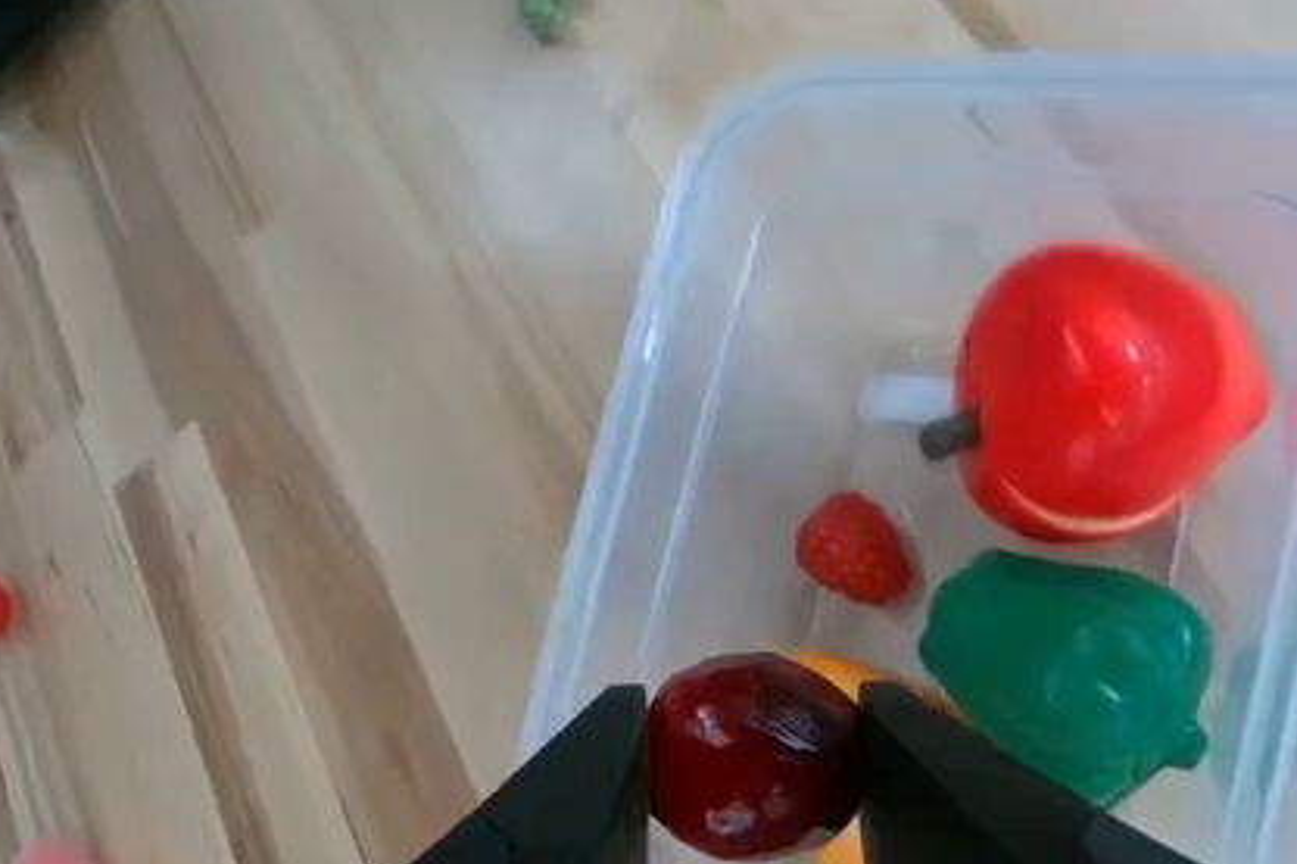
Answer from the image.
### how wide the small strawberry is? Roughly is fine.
30 millimeters

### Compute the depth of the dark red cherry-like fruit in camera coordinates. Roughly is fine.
97 millimeters

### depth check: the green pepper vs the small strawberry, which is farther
the small strawberry

